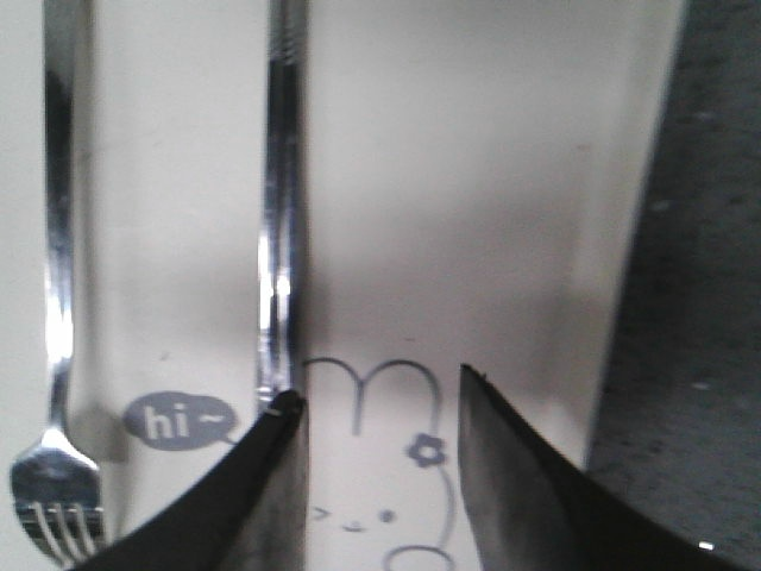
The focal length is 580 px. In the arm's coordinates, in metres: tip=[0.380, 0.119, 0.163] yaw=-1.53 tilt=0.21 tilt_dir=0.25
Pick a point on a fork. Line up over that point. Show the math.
Fork: pixel (54, 478)
Going straight down, the gripper lands at: (397, 360)
Offset right in the picture ≈ -0.089 m
Offset up in the picture ≈ -0.025 m
Picture right, in the arm's axes = (cos(yaw), sin(yaw)) = (cos(-1.53), sin(-1.53)) = (0.041, -0.999)
Picture up, in the arm's axes = (-sin(yaw), cos(yaw)) = (0.999, 0.041)
Move = offset right * picture right + offset up * picture up = -0.089 * (0.041, -0.999) + (-0.025) * (0.999, 0.041) = (-0.029, 0.088) m
New position = tip + move = (0.380, 0.119) + (-0.029, 0.088) = (0.351, 0.207) m
Length of the move = sqrt((-0.029)^2 + 0.088^2) = 0.093 m
Lined up before moving (within 0.02 m)? 0.093 >= 0.02, so no
